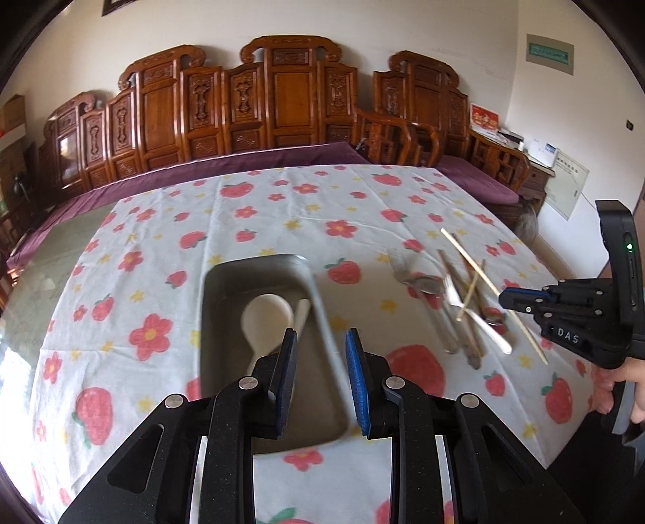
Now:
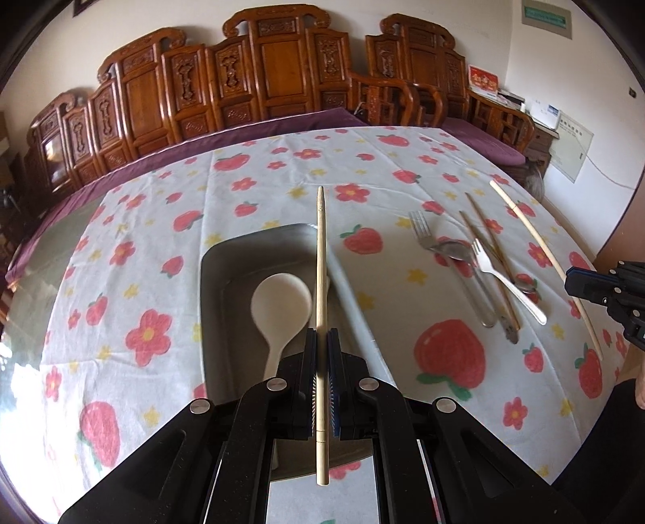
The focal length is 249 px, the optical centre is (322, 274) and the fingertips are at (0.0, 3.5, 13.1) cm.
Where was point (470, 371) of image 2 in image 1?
[429, 389]
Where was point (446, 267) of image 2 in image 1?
[417, 299]
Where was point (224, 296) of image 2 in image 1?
[221, 309]
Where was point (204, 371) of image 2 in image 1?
[199, 371]
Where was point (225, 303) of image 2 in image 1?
[220, 315]
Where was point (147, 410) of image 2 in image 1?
[142, 398]
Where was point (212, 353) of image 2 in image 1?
[207, 357]
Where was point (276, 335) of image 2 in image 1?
[261, 346]
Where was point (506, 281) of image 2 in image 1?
[472, 313]
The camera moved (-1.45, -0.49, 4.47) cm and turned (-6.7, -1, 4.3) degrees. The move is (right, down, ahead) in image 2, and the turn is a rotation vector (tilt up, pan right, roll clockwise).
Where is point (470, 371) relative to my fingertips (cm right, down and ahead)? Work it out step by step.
Same point in image 1: (429, 389)
Lens distortion: too large to triangulate
Depth ≈ 19.4 cm
Right of the camera ≈ 14.2 cm
Down from the camera ≈ 9.3 cm
From the fingertips = (right, down, depth) - fingertips = (14.2, 9.3, 19.4) - (0.0, 3.5, 13.1) = (14.2, 5.8, 6.3) cm
Between the fingers? no
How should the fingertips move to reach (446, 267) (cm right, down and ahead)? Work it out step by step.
Same point in image 1: (417, 299)
Lens distortion: too large to triangulate
Depth ≈ 27.4 cm
Right of the camera ≈ 15.1 cm
Down from the camera ≈ -0.8 cm
From the fingertips = (right, down, depth) - fingertips = (15.1, -0.8, 27.4) - (0.0, 3.5, 13.1) = (15.1, -4.3, 14.3) cm
Between the fingers? no
